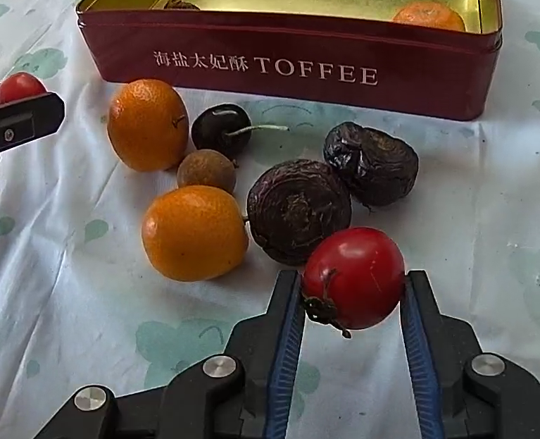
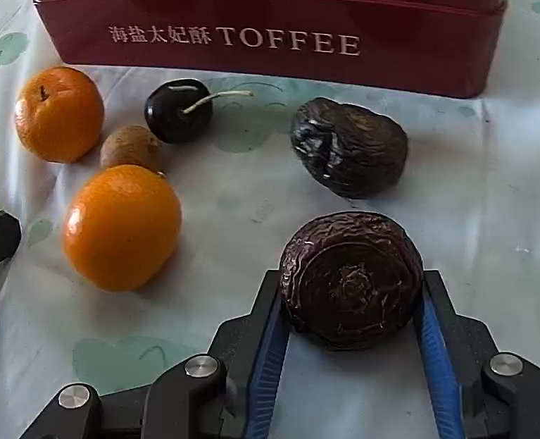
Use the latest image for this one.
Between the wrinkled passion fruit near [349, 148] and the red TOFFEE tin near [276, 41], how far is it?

71 mm

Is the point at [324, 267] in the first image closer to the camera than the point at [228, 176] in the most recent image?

yes

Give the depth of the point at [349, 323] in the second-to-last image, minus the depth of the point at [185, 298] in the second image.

-27 mm

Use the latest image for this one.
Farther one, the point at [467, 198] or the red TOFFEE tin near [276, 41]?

the red TOFFEE tin near [276, 41]

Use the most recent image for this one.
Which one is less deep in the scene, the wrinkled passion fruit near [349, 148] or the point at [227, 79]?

the wrinkled passion fruit near [349, 148]

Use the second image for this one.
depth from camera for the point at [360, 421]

109 mm

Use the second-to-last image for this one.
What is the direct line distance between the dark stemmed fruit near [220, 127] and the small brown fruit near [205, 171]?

26 mm

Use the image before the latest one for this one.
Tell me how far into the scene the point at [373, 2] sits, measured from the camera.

257 mm

